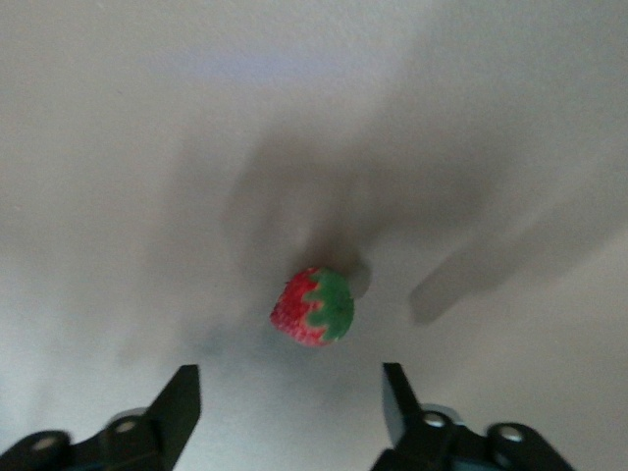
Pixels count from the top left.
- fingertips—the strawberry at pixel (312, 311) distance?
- I'd put it at 42 mm.
